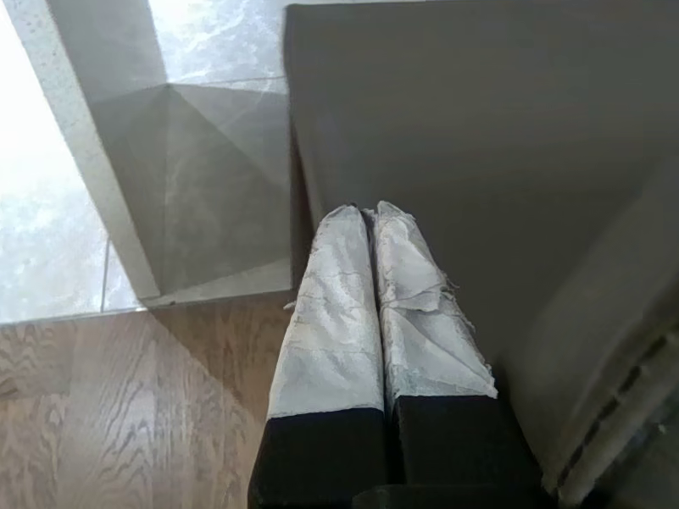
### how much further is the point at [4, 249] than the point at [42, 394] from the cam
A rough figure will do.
Approximately 0.14 m.

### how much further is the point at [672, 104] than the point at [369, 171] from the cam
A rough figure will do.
Approximately 0.05 m.

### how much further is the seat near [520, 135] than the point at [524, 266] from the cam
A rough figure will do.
Approximately 0.06 m.

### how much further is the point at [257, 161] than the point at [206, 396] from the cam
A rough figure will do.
Approximately 0.29 m.

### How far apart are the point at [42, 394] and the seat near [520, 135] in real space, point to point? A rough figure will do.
Approximately 0.80 m.

